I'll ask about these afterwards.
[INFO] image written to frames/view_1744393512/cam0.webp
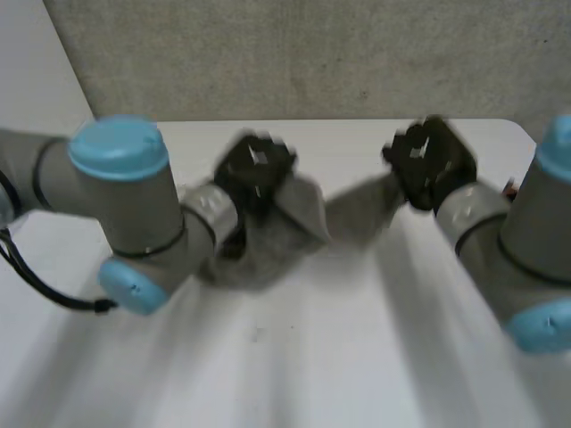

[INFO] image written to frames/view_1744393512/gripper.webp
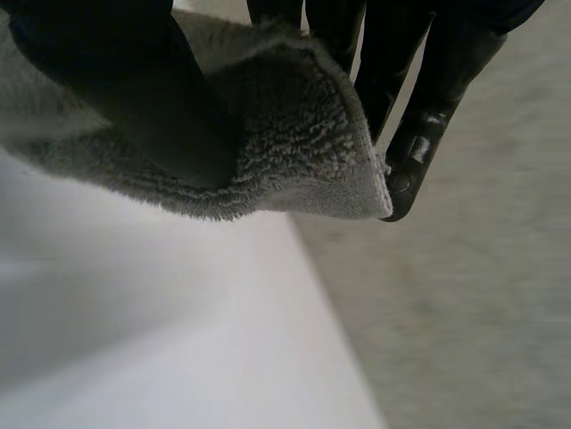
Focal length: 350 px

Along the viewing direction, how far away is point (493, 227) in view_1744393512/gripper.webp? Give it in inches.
22 inches

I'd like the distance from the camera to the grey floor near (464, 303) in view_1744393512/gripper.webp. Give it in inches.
23 inches

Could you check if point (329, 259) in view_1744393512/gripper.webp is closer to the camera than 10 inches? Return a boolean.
false

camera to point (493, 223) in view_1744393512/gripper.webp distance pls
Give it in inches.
22 inches

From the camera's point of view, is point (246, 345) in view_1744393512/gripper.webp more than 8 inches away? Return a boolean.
true

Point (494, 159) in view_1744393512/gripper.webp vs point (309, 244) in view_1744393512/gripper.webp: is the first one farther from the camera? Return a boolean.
false

